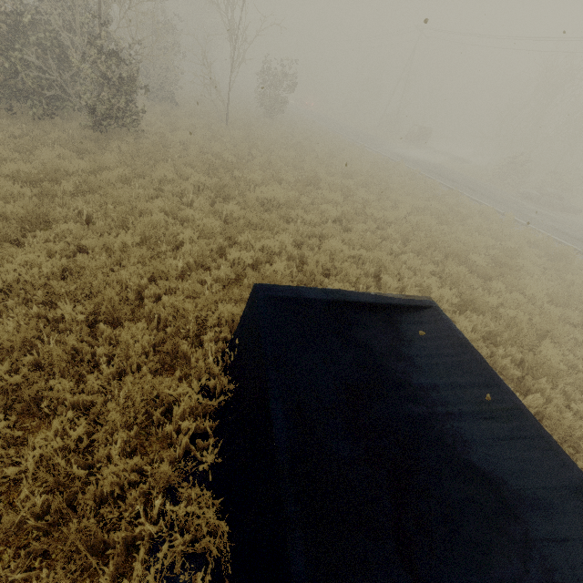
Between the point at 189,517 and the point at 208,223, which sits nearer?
the point at 189,517

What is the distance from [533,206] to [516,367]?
19856mm

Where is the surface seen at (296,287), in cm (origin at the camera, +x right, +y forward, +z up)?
(7, 404, 6)

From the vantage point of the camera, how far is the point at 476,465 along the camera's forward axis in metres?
2.86

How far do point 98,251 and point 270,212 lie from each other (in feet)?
17.0

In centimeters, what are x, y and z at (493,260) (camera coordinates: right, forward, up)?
(744, 1074, 112)

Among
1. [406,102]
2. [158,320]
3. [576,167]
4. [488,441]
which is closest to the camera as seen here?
[488,441]

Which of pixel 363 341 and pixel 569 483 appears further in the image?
pixel 363 341

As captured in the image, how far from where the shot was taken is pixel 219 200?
9305 mm

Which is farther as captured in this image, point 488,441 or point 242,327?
point 242,327

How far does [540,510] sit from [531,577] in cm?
53

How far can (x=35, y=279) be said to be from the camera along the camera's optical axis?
488 centimetres

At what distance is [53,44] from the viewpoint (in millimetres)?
11141

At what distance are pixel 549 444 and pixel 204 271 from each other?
19.9 feet

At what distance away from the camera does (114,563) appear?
2494 millimetres

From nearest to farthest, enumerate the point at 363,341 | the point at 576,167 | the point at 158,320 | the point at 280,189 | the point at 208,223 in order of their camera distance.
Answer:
the point at 363,341 → the point at 158,320 → the point at 208,223 → the point at 280,189 → the point at 576,167

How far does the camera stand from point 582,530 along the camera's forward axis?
2389mm

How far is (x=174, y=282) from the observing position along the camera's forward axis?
17.7ft

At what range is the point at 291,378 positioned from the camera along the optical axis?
2926 millimetres

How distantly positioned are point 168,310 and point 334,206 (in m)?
8.11
